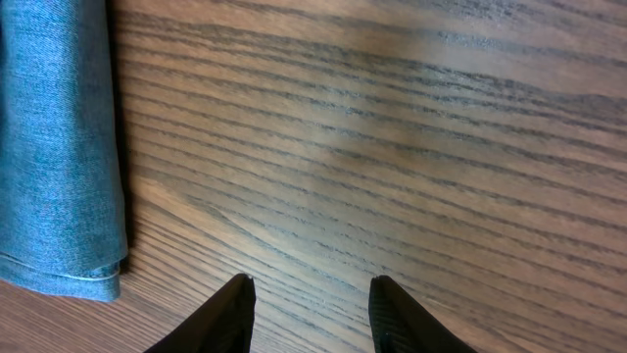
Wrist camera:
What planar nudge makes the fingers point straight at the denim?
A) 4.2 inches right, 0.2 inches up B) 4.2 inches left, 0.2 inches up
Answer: B
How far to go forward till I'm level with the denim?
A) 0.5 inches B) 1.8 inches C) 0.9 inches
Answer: B
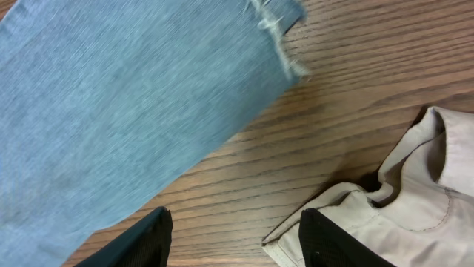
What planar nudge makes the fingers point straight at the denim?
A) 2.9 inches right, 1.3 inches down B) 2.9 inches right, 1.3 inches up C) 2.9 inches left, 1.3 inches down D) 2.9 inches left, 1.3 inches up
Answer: D
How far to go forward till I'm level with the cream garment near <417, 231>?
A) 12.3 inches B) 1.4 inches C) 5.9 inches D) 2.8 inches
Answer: B
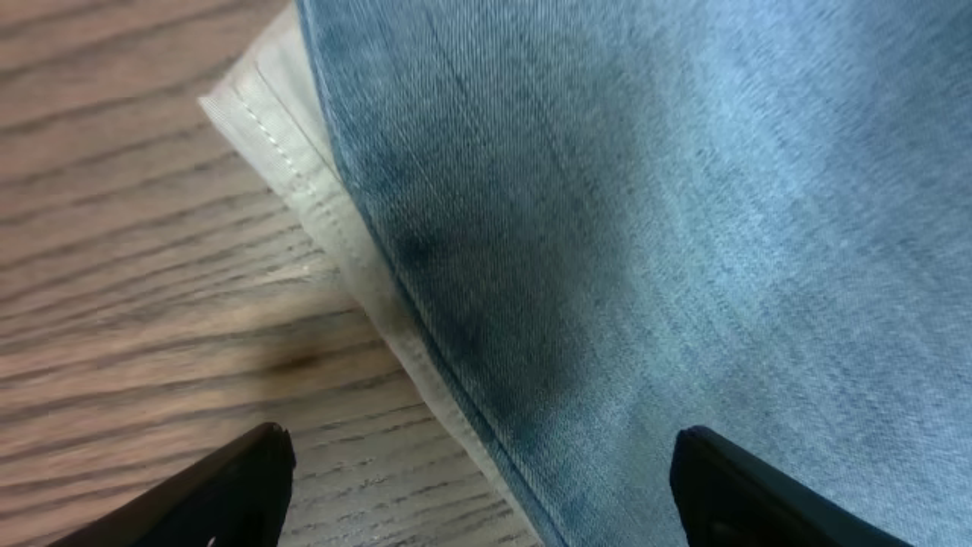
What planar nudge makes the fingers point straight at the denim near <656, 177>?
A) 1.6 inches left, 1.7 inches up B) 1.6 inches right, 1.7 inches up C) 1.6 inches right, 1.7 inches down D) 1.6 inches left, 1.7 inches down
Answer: B
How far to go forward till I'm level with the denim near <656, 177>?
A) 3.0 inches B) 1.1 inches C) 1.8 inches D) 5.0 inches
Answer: C
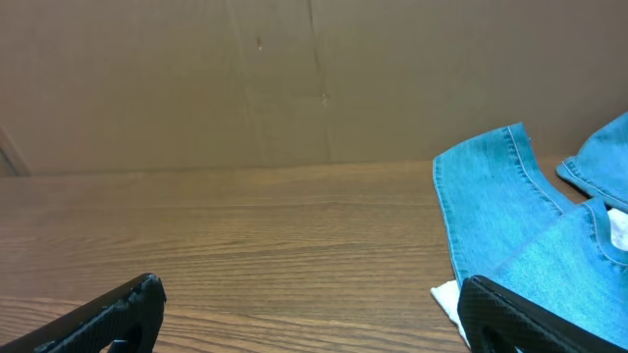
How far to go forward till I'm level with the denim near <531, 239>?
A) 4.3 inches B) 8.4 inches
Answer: B
